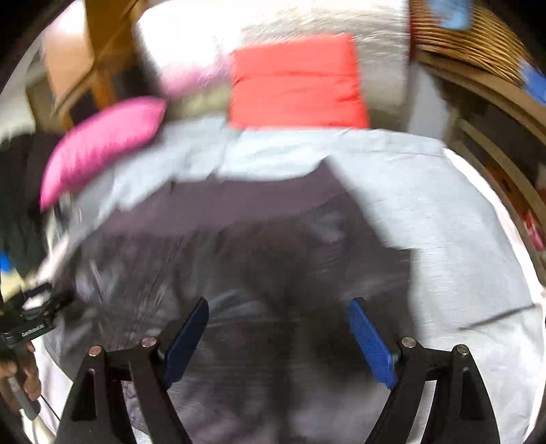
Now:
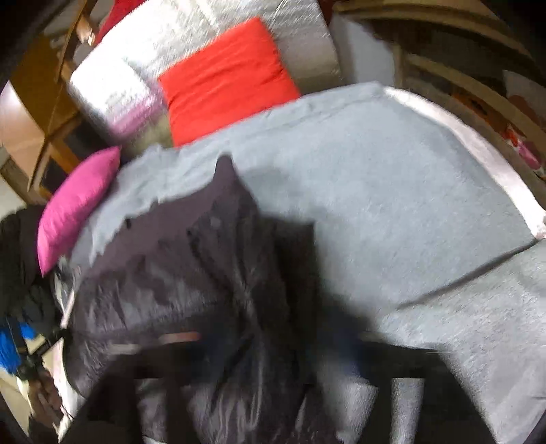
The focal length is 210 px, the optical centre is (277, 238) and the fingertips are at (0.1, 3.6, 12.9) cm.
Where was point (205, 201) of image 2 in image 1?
[305, 196]
